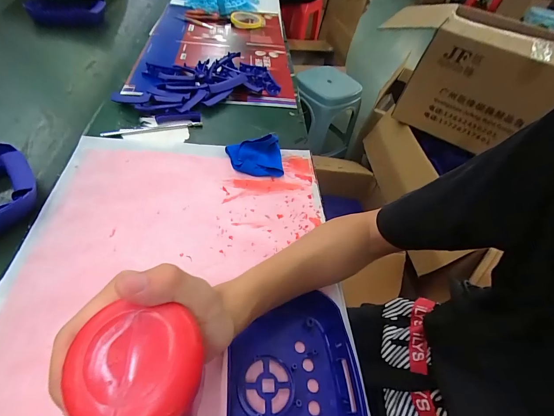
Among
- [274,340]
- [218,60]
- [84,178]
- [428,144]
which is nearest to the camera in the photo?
[274,340]

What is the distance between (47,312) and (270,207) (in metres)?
0.303

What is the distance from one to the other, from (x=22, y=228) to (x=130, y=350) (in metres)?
0.349

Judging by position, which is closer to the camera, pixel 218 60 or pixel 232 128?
pixel 232 128

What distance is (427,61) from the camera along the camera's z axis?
1040mm

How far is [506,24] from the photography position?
1057mm

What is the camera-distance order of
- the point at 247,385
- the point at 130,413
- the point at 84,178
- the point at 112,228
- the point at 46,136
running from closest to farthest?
the point at 130,413
the point at 247,385
the point at 112,228
the point at 84,178
the point at 46,136

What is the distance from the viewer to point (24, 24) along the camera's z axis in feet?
2.361

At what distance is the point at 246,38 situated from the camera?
0.854 meters

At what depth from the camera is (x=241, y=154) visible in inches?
20.01

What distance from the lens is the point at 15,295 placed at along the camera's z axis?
0.305 m

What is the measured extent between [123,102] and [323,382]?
22.42 inches

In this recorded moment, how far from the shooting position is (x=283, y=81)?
76.6 centimetres

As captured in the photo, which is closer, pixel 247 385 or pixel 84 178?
pixel 247 385

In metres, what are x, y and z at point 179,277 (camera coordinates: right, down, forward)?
(-0.054, 0.038, 0.161)

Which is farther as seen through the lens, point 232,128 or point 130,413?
point 232,128

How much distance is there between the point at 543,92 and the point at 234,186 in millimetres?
1037

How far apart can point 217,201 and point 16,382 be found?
0.294 m

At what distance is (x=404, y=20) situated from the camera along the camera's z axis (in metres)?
1.129

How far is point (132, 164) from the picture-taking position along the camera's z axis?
0.459 meters

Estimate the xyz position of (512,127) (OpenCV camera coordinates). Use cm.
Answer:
(75.5, -26.3, 101.7)

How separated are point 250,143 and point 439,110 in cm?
87.2

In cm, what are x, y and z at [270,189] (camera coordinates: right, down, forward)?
(-1.3, -3.1, 48.5)
